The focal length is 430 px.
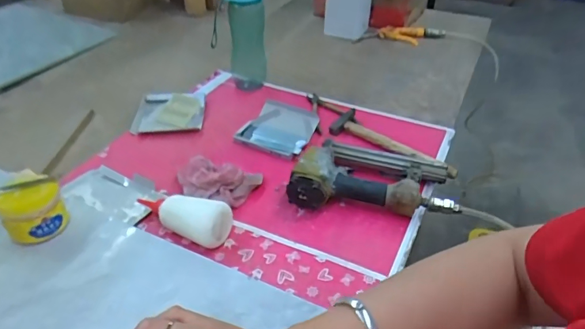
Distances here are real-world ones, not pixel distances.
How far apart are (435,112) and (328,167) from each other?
0.385 metres

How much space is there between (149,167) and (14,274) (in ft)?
0.920

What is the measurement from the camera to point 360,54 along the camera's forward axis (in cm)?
115.3

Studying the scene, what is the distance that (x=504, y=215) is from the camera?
5.848ft

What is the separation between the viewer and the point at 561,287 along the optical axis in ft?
0.930

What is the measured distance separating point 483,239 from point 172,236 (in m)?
0.422

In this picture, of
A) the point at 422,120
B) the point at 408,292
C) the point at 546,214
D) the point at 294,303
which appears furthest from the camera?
the point at 546,214

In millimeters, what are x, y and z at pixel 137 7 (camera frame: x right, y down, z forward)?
(-501, -510, 1394)

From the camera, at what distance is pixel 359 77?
114.3 centimetres

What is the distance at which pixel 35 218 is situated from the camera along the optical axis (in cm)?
56.3

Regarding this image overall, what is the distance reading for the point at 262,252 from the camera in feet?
1.979

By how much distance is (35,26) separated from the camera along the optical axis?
1183 mm

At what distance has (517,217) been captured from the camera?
5.858 ft

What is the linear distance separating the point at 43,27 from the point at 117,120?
0.547 metres

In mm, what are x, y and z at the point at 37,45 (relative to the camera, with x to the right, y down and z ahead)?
(-685, -320, 1157)

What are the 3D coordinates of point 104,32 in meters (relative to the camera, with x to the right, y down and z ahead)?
(-0.534, -0.375, 1.221)

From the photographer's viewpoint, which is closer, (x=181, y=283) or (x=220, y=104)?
(x=181, y=283)

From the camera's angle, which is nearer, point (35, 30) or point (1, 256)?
point (1, 256)

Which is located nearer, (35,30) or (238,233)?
(238,233)

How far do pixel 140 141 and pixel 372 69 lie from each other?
62.5cm

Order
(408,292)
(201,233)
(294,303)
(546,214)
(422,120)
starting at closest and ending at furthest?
1. (408,292)
2. (294,303)
3. (201,233)
4. (422,120)
5. (546,214)

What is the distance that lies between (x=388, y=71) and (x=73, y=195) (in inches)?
29.81

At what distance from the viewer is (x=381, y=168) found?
705 millimetres
